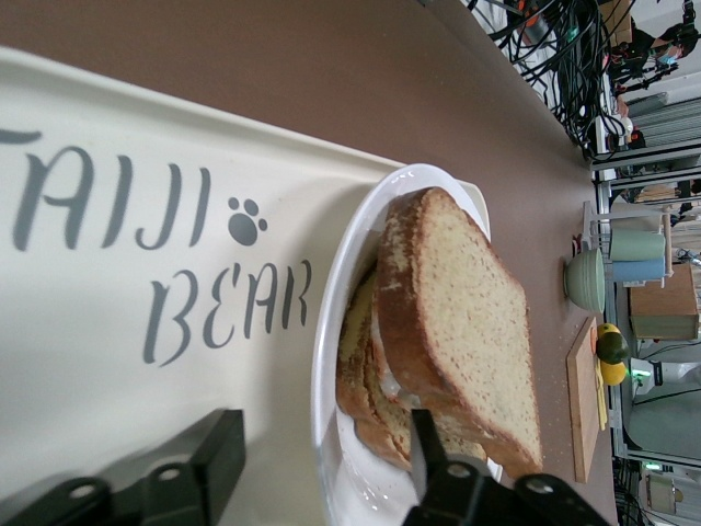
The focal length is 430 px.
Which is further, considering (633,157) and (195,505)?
(633,157)

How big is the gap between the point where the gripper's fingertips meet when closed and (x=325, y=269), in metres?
0.075

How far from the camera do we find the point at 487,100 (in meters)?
0.445

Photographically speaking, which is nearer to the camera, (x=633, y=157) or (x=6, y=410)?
(x=6, y=410)

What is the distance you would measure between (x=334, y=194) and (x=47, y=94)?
0.126 m

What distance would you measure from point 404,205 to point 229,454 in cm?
12.3

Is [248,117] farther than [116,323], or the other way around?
[248,117]

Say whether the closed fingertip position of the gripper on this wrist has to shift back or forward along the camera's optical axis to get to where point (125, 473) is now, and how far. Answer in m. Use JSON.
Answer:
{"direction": "back", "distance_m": 0.039}

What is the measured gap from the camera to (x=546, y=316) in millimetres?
626

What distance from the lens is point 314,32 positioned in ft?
0.702

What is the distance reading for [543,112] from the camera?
0.702m

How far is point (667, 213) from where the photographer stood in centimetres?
102.0

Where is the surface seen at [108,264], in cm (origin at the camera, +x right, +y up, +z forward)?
(-7.3, 0.1, 12.5)

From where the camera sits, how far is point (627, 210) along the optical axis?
1.066 m

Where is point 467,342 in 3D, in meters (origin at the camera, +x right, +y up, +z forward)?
(0.048, -0.031, 0.179)

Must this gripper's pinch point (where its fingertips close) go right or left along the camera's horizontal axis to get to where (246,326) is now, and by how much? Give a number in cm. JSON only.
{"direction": "left", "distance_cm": 3.1}

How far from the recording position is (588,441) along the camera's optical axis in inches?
32.54

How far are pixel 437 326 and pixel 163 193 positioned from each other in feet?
0.360

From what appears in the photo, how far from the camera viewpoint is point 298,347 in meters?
0.189

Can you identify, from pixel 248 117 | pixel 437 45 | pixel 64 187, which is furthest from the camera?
pixel 437 45

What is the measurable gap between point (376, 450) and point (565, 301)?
678mm

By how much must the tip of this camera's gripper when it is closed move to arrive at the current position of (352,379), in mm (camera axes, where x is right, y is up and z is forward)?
(10, 12, 25)

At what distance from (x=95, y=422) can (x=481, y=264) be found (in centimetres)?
17.8

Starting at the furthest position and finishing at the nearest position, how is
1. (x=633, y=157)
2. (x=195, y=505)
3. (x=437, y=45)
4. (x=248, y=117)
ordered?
(x=633, y=157) > (x=437, y=45) > (x=248, y=117) > (x=195, y=505)

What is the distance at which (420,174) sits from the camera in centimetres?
21.3

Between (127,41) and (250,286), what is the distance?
0.303 feet

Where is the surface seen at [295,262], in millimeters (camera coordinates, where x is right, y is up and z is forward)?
(-26, 2, 190)
